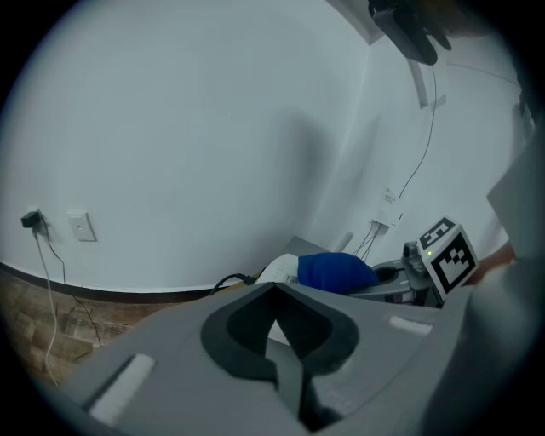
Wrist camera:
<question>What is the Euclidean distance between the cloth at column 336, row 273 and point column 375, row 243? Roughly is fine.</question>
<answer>~0.87 m</answer>
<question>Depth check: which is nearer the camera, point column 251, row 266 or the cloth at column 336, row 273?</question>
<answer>The cloth at column 336, row 273</answer>
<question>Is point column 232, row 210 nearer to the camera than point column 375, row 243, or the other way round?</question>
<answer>Point column 232, row 210</answer>
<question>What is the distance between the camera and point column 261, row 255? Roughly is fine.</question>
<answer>~0.50 m</answer>
